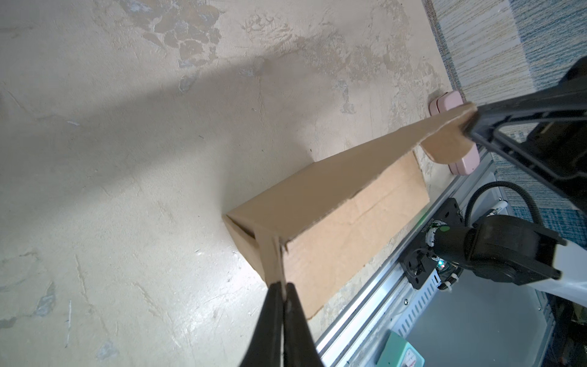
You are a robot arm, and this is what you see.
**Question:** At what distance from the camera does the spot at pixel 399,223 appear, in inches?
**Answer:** I'd say 6.3 inches.

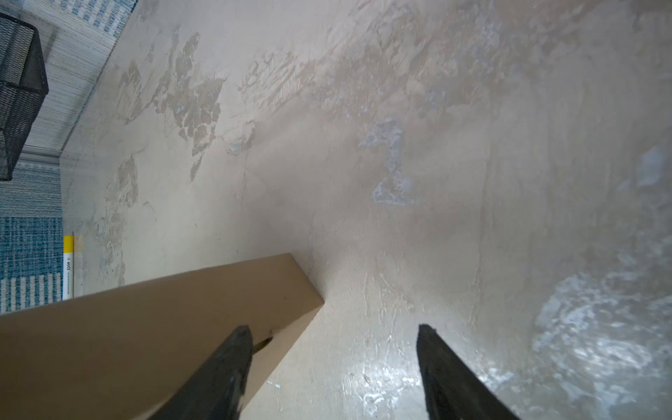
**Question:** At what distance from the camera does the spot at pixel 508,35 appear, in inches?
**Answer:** I'd say 5.3 inches.

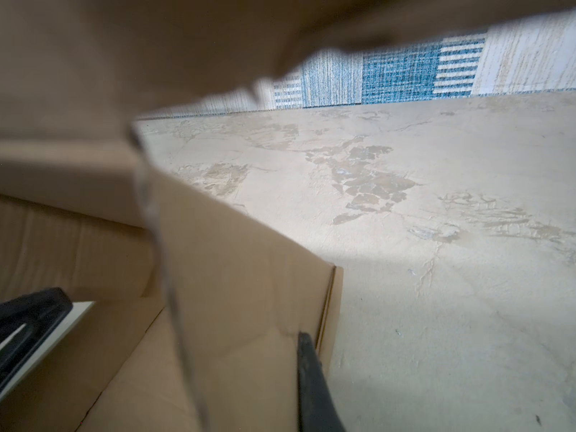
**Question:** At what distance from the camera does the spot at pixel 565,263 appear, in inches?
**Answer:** I'd say 7.5 inches.

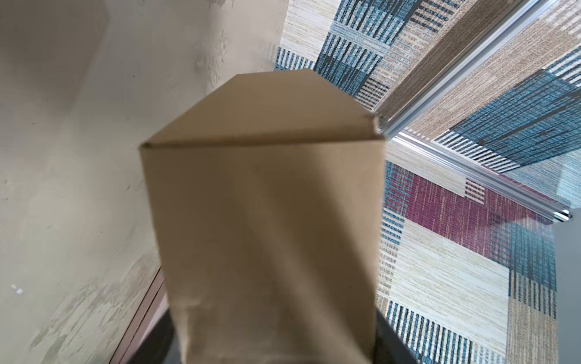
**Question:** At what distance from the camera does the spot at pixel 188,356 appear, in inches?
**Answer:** I'd say 2.9 inches.

